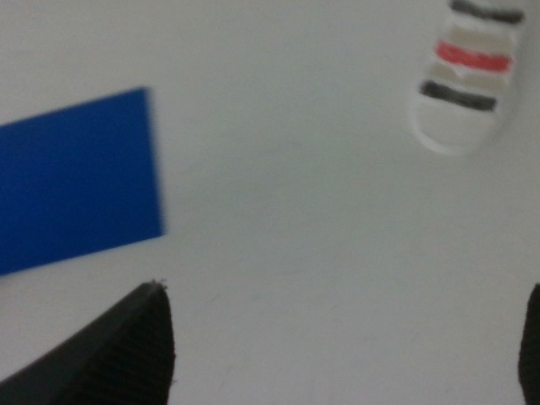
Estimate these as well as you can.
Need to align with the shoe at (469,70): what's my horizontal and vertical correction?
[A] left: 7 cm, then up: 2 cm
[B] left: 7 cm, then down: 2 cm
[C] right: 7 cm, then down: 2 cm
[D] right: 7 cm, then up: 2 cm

D

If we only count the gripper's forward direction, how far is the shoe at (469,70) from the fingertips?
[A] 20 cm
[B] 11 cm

A

